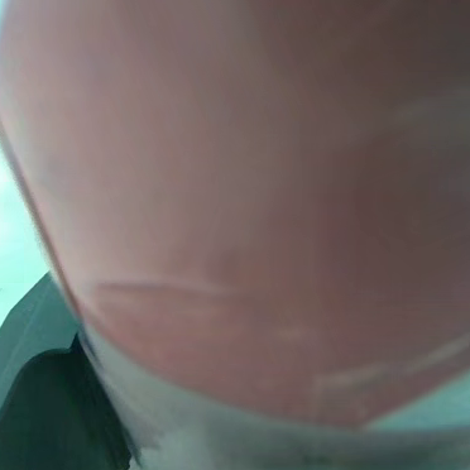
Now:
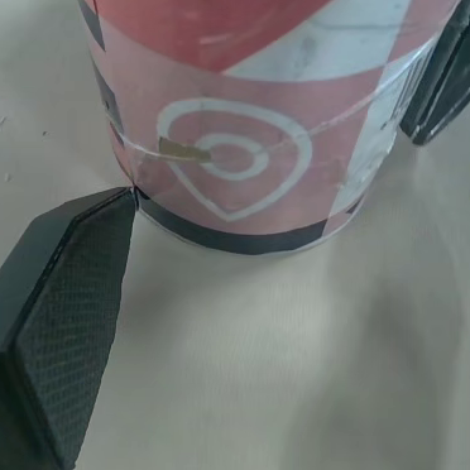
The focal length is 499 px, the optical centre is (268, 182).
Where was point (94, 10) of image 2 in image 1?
moved
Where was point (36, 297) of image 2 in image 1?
on the gripper
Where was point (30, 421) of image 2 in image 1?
on the gripper
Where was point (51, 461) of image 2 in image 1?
on the gripper
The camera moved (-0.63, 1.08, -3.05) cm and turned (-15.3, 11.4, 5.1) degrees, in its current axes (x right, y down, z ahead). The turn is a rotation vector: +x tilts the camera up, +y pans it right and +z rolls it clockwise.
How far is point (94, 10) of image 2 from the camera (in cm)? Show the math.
Match in image 1: it moved, so can't triangulate
Depth ≈ 7.0 cm
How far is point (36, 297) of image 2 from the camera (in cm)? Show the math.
Match in image 1: it moves with the camera, so can't triangulate
Depth ≈ 6.1 cm
